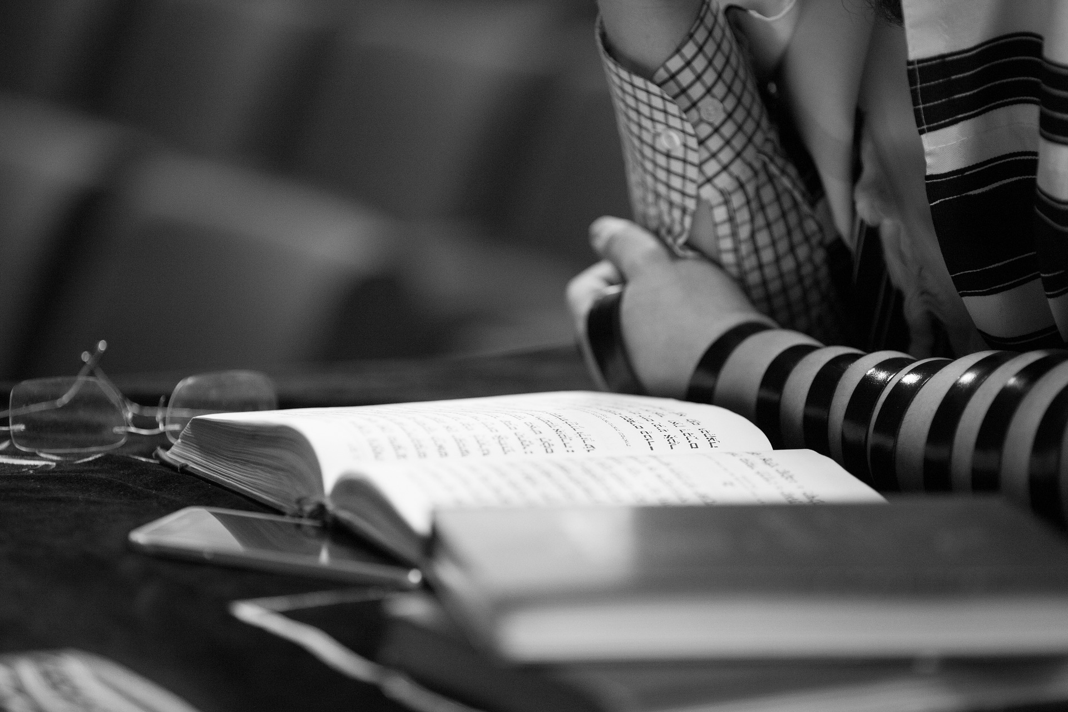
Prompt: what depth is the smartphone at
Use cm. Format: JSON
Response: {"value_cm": 52.7}

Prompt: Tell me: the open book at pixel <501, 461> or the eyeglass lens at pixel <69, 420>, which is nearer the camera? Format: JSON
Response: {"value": "open book"}

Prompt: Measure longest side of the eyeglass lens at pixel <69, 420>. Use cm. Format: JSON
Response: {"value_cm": 5.1}

